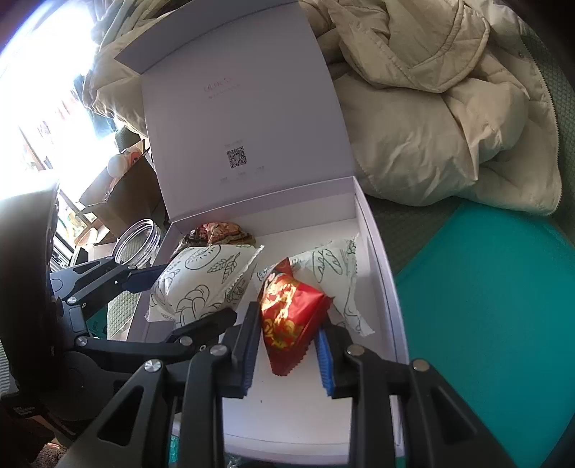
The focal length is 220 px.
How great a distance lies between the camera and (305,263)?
14.4 centimetres

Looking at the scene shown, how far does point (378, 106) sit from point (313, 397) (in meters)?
0.270

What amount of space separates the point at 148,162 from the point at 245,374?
19.25 inches

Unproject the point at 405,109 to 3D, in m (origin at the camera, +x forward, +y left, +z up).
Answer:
(0.167, -0.120, 0.138)

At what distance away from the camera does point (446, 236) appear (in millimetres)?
188

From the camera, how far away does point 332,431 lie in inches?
4.61

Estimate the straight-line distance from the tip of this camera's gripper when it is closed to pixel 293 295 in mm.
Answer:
33

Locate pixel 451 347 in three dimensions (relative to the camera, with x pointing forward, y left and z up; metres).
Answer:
(0.127, -0.135, -0.081)

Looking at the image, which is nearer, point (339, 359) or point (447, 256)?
point (339, 359)

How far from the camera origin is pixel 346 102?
192 mm

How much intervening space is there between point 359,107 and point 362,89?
0.025m

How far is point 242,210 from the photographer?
9.29 inches

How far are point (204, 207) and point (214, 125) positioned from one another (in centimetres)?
9.3

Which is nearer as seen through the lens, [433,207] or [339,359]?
[339,359]

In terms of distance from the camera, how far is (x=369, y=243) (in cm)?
17.6

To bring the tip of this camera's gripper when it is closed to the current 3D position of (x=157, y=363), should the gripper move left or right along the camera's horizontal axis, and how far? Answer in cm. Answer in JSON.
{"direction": "left", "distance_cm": 4.5}

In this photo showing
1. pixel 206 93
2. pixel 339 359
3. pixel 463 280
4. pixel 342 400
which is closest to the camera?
pixel 339 359

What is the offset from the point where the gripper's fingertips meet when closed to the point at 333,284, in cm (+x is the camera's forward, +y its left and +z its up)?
(0.8, -3.0, 1.2)

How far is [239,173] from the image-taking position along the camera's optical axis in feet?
0.715

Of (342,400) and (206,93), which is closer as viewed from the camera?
(342,400)

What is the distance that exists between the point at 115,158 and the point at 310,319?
0.450m

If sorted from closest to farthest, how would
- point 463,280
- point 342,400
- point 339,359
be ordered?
point 339,359
point 342,400
point 463,280

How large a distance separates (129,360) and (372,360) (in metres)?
0.118

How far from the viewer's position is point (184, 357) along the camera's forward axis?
0.317 ft

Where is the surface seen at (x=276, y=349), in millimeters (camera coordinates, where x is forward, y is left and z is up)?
(95, 4, -47)

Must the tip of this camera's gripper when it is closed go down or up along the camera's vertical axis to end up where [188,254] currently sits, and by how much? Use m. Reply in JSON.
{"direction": "up", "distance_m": 0.032}

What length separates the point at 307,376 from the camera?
152 mm
